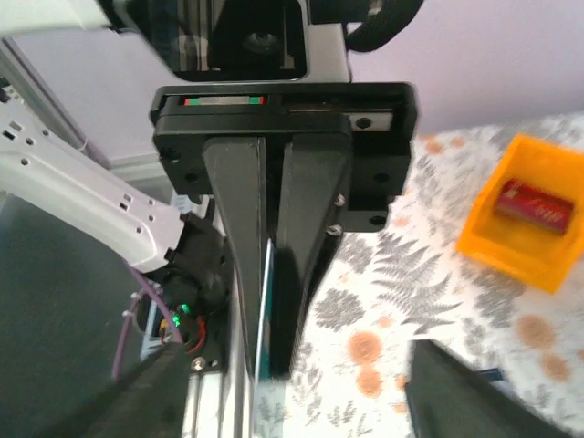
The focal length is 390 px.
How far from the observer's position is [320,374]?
0.455m

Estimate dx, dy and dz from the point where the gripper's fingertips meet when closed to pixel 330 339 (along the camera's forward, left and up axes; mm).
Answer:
(383, -45, -113)

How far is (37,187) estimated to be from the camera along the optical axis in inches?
12.88

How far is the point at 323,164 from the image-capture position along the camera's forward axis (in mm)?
130

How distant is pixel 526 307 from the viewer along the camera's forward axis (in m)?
0.459

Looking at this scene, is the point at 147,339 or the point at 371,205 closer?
the point at 371,205

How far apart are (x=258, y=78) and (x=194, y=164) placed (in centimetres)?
4.6

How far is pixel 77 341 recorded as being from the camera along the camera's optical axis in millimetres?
527

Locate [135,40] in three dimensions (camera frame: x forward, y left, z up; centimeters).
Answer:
(56.4, 22.5, 25.7)

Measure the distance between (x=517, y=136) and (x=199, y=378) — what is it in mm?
515

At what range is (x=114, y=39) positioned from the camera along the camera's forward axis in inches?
22.13

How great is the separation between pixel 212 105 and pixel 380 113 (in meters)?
0.063

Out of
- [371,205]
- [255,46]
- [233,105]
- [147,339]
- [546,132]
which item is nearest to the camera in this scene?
[255,46]

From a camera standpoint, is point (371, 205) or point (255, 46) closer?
point (255, 46)

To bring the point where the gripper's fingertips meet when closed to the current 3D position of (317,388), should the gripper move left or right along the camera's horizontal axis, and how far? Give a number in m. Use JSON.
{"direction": "right", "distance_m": 0.026}

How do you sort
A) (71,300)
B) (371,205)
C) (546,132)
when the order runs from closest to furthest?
(371,205)
(71,300)
(546,132)

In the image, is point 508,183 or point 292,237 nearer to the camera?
point 292,237

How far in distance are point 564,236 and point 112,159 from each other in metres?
0.751

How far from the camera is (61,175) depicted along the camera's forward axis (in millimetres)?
334

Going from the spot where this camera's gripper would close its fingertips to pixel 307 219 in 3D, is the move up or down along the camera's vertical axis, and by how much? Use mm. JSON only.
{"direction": "up", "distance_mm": 35}

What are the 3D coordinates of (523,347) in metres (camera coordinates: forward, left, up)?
(0.434, -0.261, -0.145)

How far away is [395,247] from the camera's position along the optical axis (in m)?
0.538

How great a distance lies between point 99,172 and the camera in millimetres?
364

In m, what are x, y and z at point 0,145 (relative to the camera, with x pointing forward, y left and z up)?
(0.302, 0.225, 0.057)

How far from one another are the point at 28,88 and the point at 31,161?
35.8cm

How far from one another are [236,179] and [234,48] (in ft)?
0.131

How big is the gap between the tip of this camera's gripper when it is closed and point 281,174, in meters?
0.072
